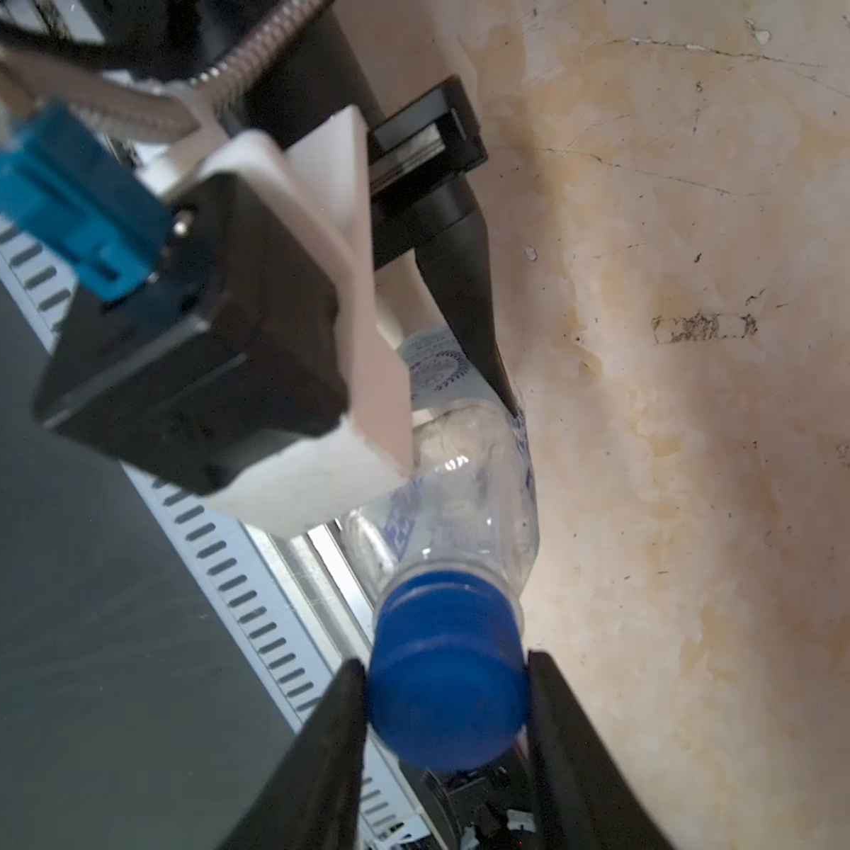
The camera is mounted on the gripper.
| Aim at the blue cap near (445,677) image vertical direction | Up. |
